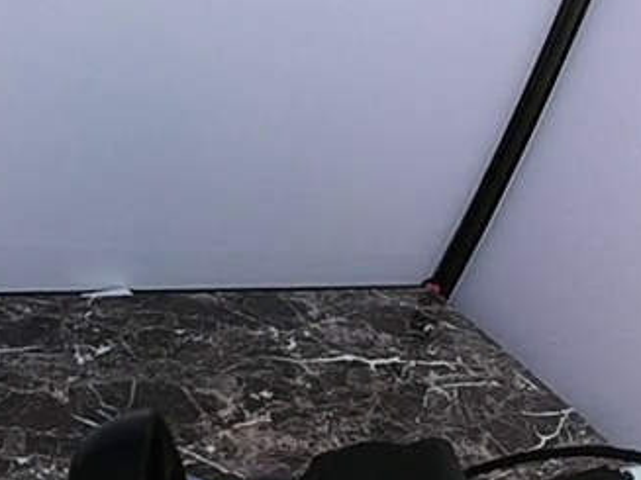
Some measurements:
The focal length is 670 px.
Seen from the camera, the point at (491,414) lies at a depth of 756 millimetres.
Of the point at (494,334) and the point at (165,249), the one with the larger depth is the point at (494,334).
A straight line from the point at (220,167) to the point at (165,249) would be 109 millimetres long.
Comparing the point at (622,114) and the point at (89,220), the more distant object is the point at (622,114).
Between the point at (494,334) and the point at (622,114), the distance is 393 millimetres.
